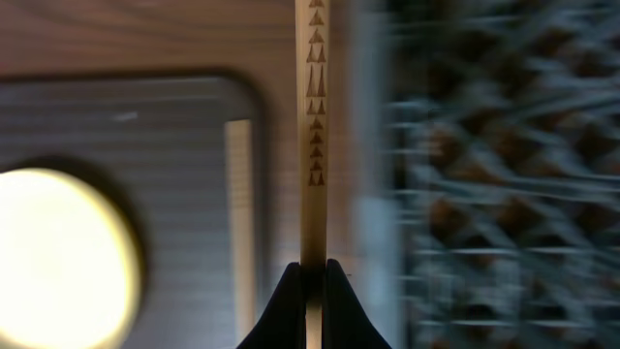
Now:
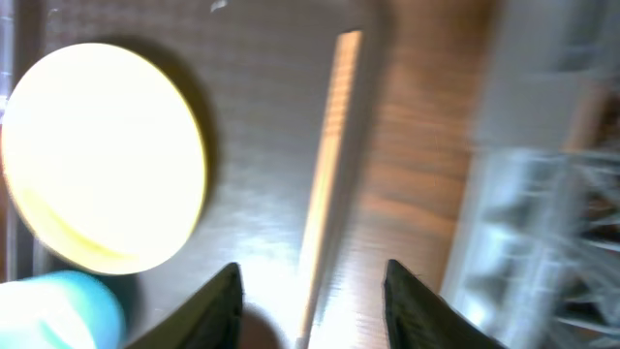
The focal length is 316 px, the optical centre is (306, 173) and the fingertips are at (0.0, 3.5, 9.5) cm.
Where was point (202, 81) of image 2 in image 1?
[124, 183]
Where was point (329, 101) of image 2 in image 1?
[231, 178]
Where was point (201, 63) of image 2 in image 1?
[120, 168]
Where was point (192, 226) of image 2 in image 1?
[131, 315]
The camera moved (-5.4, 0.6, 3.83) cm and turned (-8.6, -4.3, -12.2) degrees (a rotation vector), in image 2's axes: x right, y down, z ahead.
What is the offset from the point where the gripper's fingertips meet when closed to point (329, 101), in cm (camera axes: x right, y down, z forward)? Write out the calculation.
Same point in image 1: (231, 178)
Lens distortion: small
Corrected for the turn = (231, 178) rotated by (8.6, 4.3, 12.2) degrees = (260, 117)
Parallax in x = 260 - 329 = -69 px
Pixels from centre = 260 - 306 = -46 px
Depth = (focal length × move right - pixels from centre × move ahead) / parallax = (316 × (-5.4) - (-46) × 3.83) / (-69) = (-1706.4 - (-176.18)) / (-69) = -1530.22 / (-69) = 22.2 cm
Right of the camera = (x - centre x) × depth / focal length = (329 - 306) × 22.2 / 316 = 1.6 cm
Down from the camera = (y - centre y) × depth / focal length = (101 - 173) × 22.2 / 316 = -5.1 cm
From the fingertips = (right, down, depth) - fingertips = (1.6, -5.1, 22.2) - (0.0, 3.5, 9.5) = (1.6, -8.6, 12.7) cm
Is that point where the fingertips would close? no
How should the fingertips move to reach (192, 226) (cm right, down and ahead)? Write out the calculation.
Same point in image 1: (131, 315)
Lens distortion: small
Corrected for the turn = (131, 315) rotated by (8.6, 4.3, 12.2) degrees = (149, 224)
Parallax in x = 149 - 192 = -43 px
Pixels from centre = 149 - 306 = -157 px
Depth = (focal length × move right - pixels from centre × move ahead) / parallax = (316 × (-5.4) - (-157) × 3.83) / (-43) = (-1706.4 - (-601.31)) / (-43) = -1105.09 / (-43) = 25.7 cm
Right of the camera = (x - centre x) × depth / focal length = (192 - 306) × 25.7 / 316 = -9.3 cm
Down from the camera = (y - centre y) × depth / focal length = (226 - 173) × 25.7 / 316 = 4.3 cm
From the fingertips = (right, down, depth) - fingertips = (-9.3, 4.3, 25.7) - (0.0, 3.5, 9.5) = (-9.3, 0.8, 16.2) cm
Is that point where the fingertips would close? no
